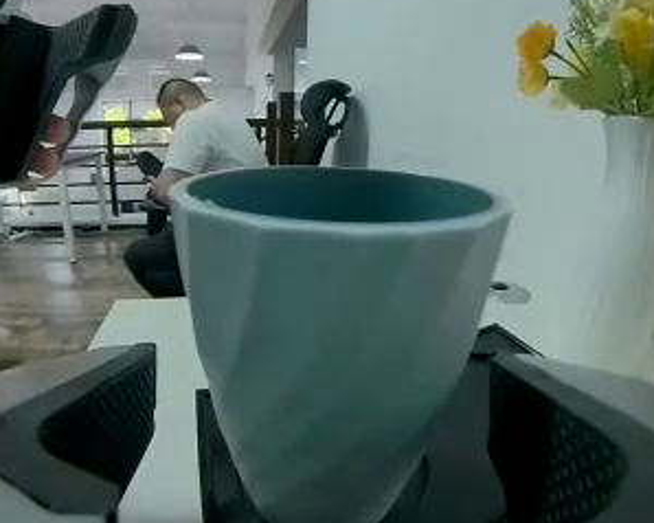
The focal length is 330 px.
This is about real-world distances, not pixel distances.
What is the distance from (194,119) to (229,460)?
1073 mm

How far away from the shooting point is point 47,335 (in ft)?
5.89

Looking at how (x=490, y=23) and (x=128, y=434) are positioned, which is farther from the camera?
(x=490, y=23)

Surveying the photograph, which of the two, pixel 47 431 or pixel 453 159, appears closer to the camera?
pixel 47 431

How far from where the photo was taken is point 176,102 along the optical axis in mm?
1037

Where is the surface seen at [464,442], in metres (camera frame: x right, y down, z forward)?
(0.062, 0.086, 0.146)

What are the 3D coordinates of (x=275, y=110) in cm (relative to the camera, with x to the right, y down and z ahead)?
(-53.5, -153.1, 312.7)

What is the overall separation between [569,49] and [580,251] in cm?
28.0

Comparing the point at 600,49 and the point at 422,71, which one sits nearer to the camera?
the point at 600,49

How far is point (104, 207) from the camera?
385.5 centimetres

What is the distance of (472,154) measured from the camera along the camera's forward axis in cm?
57.9

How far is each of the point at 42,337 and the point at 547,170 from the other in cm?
260.0

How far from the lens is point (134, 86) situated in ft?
13.04

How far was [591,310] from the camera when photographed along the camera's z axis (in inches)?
10.10

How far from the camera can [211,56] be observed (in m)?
4.01

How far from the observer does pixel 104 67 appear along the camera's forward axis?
10.8 centimetres

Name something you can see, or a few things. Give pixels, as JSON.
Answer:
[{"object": "cup", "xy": [336, 321]}]

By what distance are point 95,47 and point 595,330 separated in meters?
0.40
